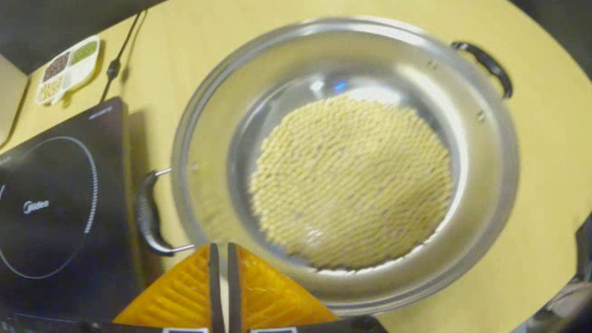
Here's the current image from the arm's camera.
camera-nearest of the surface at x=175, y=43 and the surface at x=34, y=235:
The surface at x=34, y=235
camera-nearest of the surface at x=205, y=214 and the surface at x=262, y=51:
The surface at x=205, y=214
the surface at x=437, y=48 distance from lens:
235 millimetres
